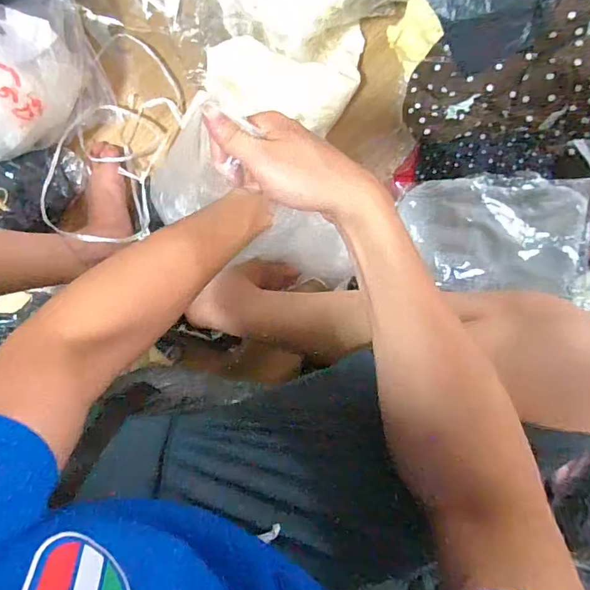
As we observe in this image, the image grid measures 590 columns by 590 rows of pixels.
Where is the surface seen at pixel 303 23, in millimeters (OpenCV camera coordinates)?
(10, -395, 611)

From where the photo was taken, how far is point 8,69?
1.558 feet

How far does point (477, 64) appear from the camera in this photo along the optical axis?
581 mm

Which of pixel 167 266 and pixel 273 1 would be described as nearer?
pixel 167 266

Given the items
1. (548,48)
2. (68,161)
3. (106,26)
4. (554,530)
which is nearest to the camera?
(554,530)

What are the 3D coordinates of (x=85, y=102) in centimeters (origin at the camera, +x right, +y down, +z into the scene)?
(-34.5, -31.7, 65.8)

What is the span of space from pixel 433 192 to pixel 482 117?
121mm

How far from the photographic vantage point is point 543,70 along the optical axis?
56.7 cm

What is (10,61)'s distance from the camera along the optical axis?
476 mm

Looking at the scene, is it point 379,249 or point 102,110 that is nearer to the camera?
point 379,249

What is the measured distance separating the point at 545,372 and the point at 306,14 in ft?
1.782

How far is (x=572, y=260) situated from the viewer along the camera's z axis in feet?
1.763

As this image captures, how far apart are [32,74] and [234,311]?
1.324ft

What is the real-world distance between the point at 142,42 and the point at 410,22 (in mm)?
408

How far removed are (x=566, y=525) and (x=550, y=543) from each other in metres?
0.173

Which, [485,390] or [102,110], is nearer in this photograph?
[485,390]

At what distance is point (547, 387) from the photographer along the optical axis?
37.8cm

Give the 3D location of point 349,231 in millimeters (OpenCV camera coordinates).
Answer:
(35, -47, 314)

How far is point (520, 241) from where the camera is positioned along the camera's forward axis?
552 mm

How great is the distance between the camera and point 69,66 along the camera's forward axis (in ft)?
1.799

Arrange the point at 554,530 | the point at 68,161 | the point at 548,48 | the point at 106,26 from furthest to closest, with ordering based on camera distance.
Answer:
the point at 106,26 > the point at 68,161 > the point at 548,48 > the point at 554,530

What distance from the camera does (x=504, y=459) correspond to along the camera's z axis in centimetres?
30.5

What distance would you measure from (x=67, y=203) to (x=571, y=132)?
0.701 metres
